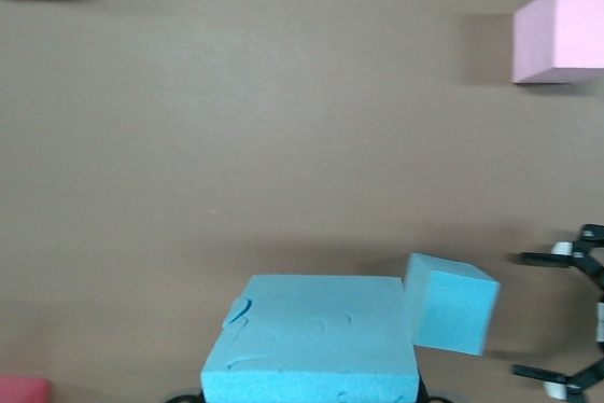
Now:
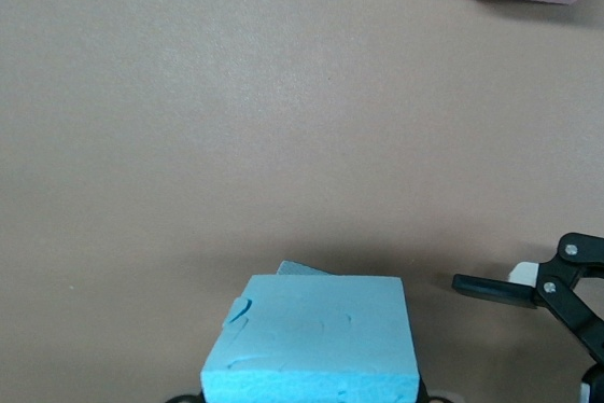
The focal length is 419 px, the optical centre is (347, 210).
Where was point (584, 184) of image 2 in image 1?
[588, 190]
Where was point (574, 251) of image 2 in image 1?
[590, 234]
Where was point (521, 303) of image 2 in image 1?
[560, 264]
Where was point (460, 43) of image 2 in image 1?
[509, 112]
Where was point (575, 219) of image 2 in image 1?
[584, 212]
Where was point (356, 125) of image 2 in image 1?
[451, 167]
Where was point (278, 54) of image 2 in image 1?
[402, 128]
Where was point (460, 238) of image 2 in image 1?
[516, 230]
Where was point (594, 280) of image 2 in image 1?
[602, 249]
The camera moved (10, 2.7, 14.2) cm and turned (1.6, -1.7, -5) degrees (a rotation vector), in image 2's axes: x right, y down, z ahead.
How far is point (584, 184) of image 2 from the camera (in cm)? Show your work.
Match in image 1: (588, 190)
Lens distortion: small
With the camera's turn undone = (588, 190) rotated by (-1.6, 1.7, 5) degrees = (605, 223)
Parallax in y = 223 - 184 = 39 px
Pixels from centre = 223 - 210 = 13 px
Depth = (focal length * move down - pixels from centre * move ahead) / parallax = (419 * 2.7 - 13 * 14.2) / 39 = (1131.3 - 184.6) / 39 = 946.7 / 39 = 24.3 cm
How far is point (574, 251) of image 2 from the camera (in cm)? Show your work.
Match in image 1: (590, 234)
Lens distortion: small
With the camera's turn undone = (590, 234) rotated by (-1.6, 1.7, 5) degrees = (604, 268)
Parallax in x = 604 - 574 = 30 px
Pixels from centre = 604 - 347 = 257 px
Depth = (focal length * move right - pixels from centre * move ahead) / parallax = (419 * 10 - 257 * 14.2) / 30 = (4190 - 3649.4) / 30 = 540.6 / 30 = 18.0 cm
